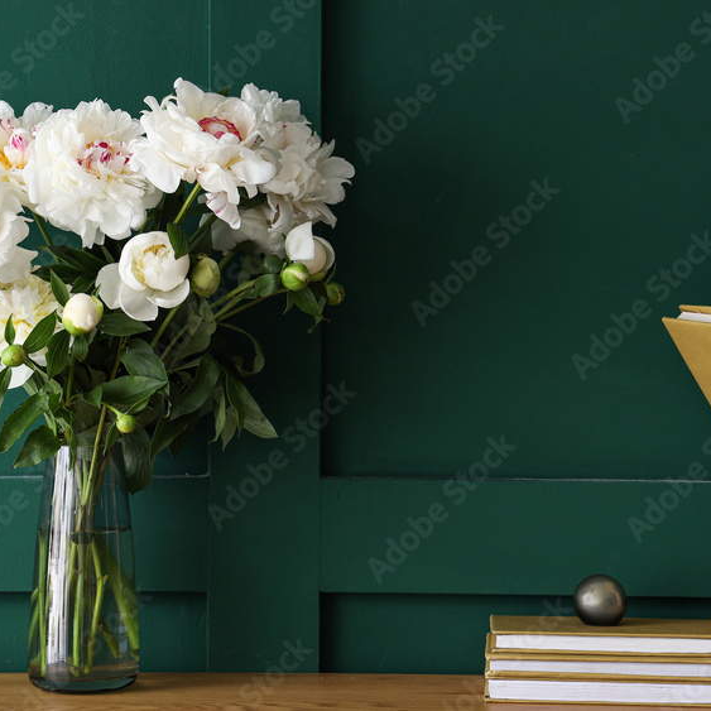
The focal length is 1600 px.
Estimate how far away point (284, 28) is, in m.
1.509
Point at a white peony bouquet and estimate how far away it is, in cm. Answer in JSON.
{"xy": [125, 269], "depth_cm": 129.6}
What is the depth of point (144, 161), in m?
1.290
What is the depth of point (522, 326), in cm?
153.5
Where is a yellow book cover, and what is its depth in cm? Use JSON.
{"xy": [603, 661], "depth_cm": 138.7}
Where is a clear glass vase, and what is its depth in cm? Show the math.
Location: (83, 577)
Opposite edges: (83, 448), (83, 691)
Span in the image = 691 - 448 = 243 px
Actual span ≈ 20.9 cm
Depth = focal length * actual span / span in the image = 1600 * 20.9 / 243 = 137.6 cm
